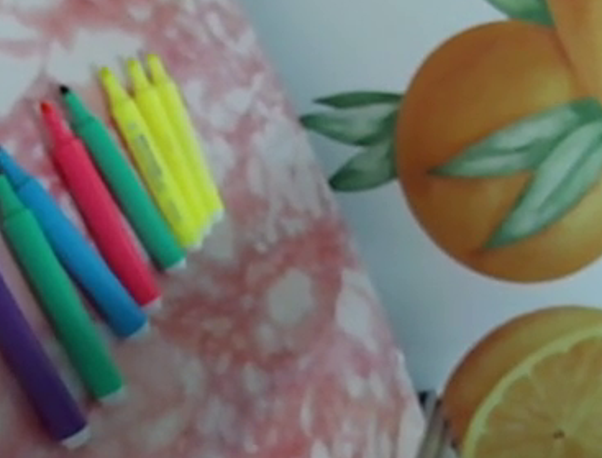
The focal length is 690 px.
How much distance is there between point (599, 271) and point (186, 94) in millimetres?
463

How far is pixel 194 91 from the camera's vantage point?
50.3 cm

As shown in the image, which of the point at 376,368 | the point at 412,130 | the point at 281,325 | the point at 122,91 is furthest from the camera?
the point at 412,130

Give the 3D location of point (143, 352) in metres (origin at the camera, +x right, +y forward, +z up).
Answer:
(-0.082, 0.354, -0.064)

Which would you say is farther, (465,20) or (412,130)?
(412,130)

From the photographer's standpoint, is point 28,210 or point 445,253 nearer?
point 28,210

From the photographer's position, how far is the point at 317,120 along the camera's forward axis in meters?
0.736

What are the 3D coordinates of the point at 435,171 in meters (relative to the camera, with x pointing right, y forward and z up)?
(0.140, 0.711, 0.061)

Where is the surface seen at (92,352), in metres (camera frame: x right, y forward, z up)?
(-0.094, 0.302, -0.055)

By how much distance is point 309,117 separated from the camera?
0.737 meters

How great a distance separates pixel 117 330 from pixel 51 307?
0.047 metres

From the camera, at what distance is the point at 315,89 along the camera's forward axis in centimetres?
72.5

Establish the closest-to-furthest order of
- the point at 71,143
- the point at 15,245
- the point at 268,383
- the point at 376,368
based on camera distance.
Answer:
the point at 15,245 → the point at 71,143 → the point at 268,383 → the point at 376,368

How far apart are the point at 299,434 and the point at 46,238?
0.811 feet

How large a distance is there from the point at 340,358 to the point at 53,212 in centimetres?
32.0

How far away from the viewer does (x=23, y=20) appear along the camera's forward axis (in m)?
0.357

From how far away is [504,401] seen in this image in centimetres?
76.0

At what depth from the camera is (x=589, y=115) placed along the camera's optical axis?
0.639 metres

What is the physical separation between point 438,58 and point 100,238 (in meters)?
0.446

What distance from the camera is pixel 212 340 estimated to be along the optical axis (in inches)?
16.30

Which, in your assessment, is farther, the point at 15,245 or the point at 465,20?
the point at 465,20

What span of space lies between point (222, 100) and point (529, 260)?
36.8 cm

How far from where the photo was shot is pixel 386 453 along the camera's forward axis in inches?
23.50
